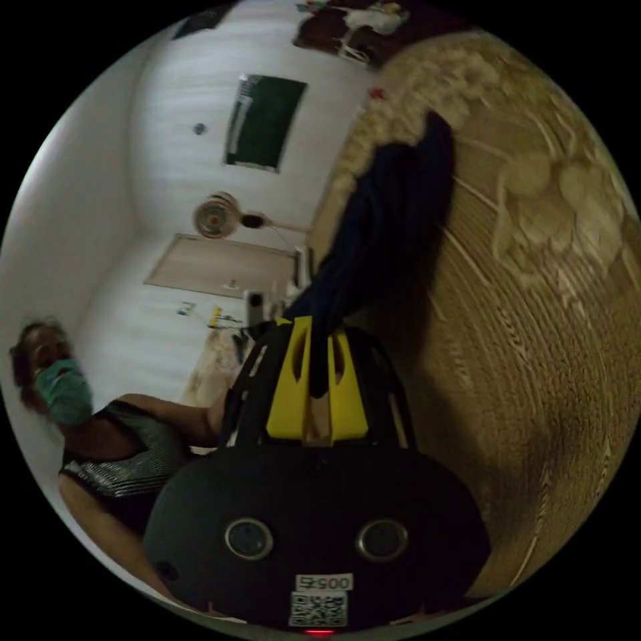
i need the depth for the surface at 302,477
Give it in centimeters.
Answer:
~4.2 centimeters
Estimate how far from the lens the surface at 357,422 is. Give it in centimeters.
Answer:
~6.3 centimeters
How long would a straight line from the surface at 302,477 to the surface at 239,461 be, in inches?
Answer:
~0.8 inches
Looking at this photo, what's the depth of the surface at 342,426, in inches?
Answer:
~2.5 inches
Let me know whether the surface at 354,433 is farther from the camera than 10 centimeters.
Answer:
nope
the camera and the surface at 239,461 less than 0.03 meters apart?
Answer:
nope
